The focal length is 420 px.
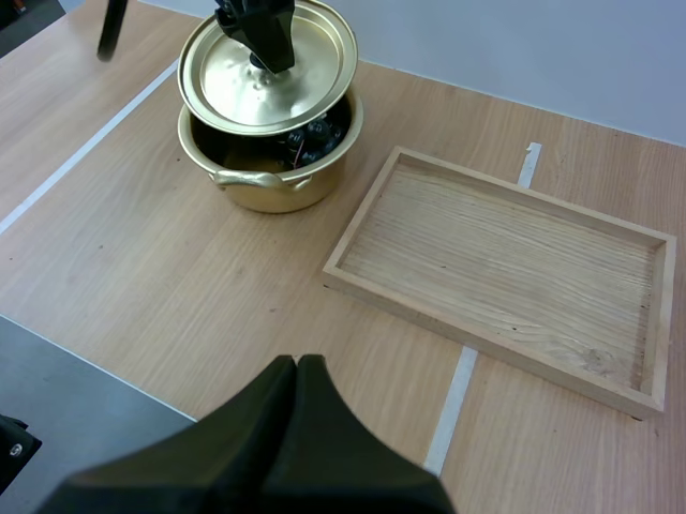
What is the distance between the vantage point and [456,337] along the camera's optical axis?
0.331 m

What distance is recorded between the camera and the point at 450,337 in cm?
33.4

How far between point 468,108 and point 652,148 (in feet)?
0.646

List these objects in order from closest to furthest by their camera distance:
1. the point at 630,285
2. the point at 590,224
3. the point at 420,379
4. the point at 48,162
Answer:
the point at 420,379 < the point at 630,285 < the point at 590,224 < the point at 48,162

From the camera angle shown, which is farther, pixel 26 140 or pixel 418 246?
pixel 26 140

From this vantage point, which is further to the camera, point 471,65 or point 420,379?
point 471,65

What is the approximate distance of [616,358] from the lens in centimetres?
31.7

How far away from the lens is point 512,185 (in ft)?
1.275

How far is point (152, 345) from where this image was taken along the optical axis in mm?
337

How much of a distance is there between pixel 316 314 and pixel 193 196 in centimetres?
18.3

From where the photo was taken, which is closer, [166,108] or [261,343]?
[261,343]

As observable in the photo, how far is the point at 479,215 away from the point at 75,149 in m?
0.436

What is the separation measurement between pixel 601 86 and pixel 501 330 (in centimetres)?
29.4

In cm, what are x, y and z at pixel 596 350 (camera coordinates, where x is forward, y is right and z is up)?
(32.1, 19.4, -7.0)

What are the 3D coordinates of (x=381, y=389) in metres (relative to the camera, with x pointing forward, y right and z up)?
(0.316, 0.026, -0.098)

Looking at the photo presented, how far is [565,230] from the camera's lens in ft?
1.240

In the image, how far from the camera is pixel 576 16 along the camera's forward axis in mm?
390

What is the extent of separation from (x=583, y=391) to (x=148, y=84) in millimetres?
566

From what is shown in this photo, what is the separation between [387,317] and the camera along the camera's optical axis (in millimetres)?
347

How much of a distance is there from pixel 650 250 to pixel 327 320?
290 mm

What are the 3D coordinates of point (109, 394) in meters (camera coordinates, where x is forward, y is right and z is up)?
(0.316, -0.181, -0.103)

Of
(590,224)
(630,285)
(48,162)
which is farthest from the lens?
(48,162)

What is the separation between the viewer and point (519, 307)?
1.119 feet
